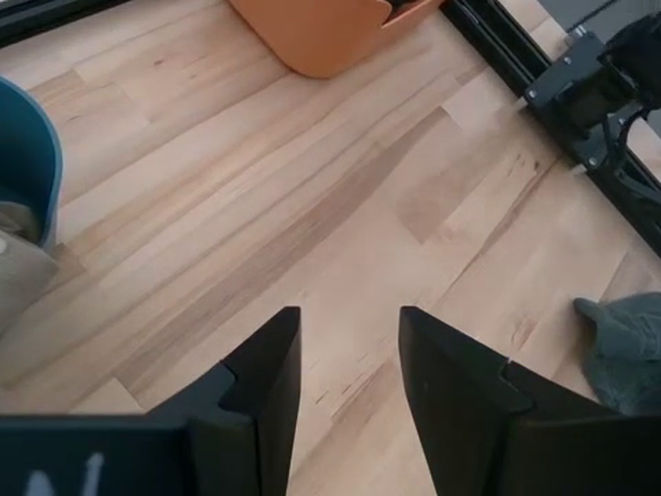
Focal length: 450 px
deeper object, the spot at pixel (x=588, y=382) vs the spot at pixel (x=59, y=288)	spot at pixel (x=588, y=382)
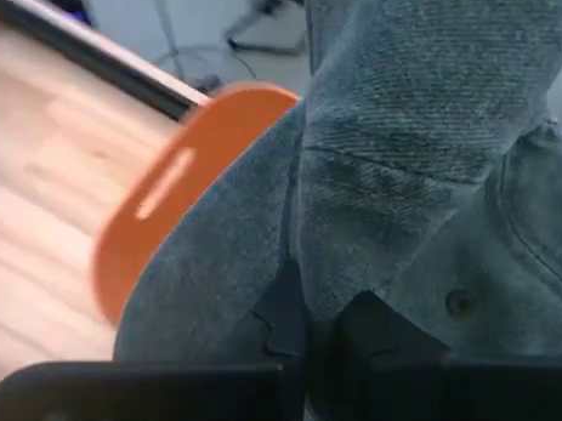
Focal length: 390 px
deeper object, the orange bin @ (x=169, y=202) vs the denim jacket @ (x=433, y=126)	orange bin
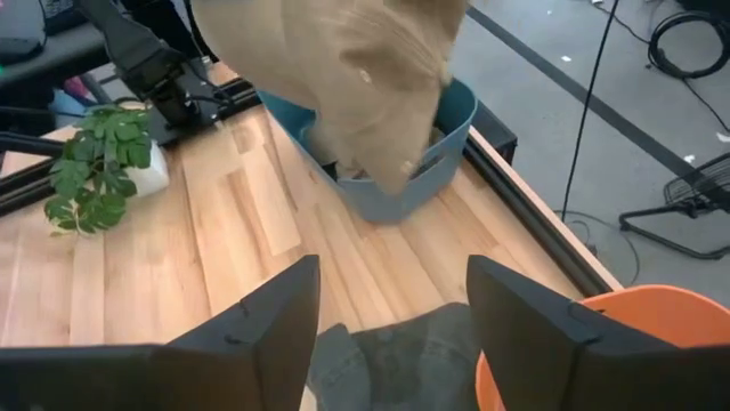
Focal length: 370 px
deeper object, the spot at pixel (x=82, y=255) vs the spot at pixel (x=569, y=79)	spot at pixel (x=569, y=79)
